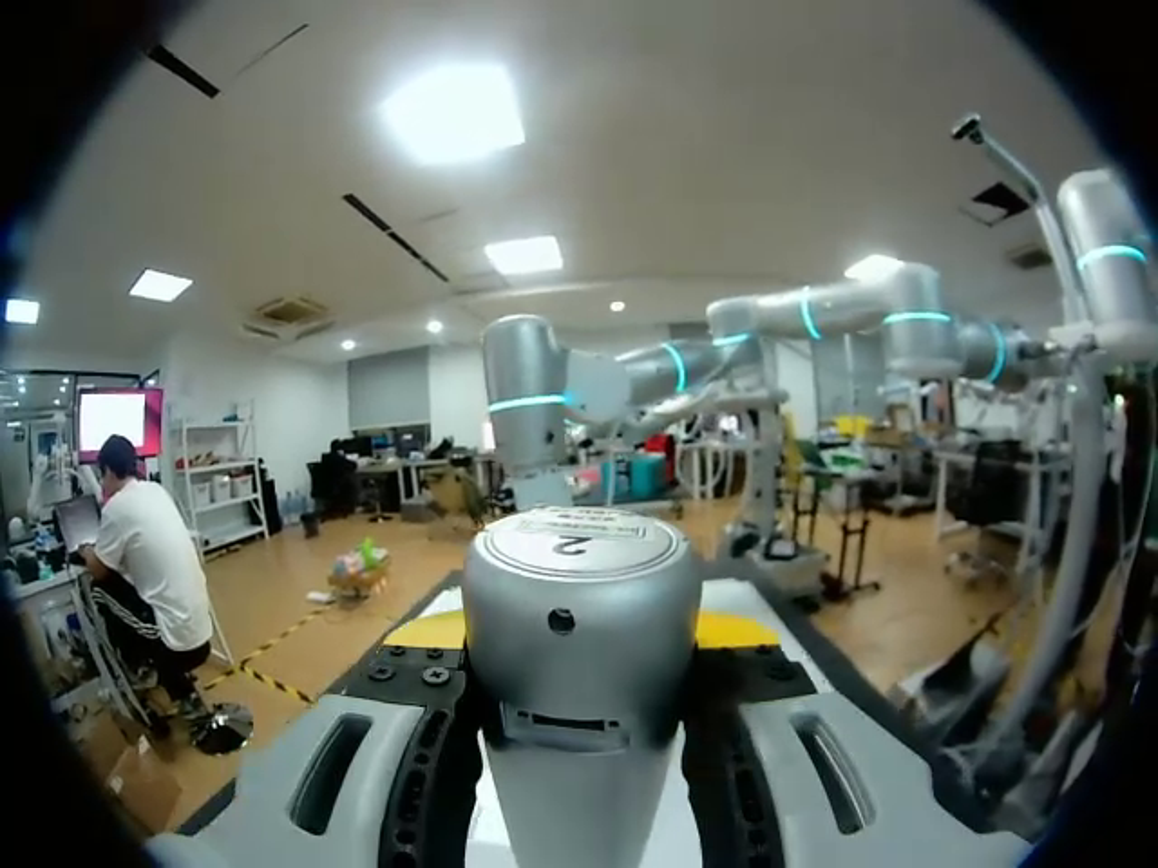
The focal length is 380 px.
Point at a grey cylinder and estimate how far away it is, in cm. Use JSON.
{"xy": [525, 362], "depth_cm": 45.6}
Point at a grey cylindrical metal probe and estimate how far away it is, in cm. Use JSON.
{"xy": [581, 597], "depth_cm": 6.2}
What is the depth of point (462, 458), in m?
4.700
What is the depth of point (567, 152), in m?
1.708
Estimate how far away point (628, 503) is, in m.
1.613
